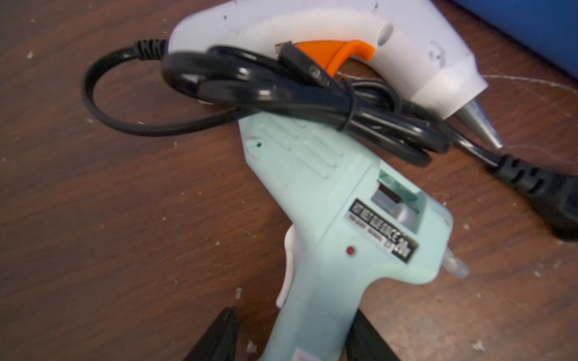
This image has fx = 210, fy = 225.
Query: Give me the range from the camera to the white glue gun at 310,23.
Result: 94 mm
Query: Distance of the mint glue gun at 336,218 from the lens?
Result: 74 mm
Query: From the mint glue gun at 336,218, how far is the white glue gun at 310,23?
Result: 79 mm
Query: quick q: pixel 390,178 farther from cam than pixel 195,208? (Y/N)
Result: N
Query: which is deeper pixel 306,123 or pixel 40,54
Result: Pixel 40,54
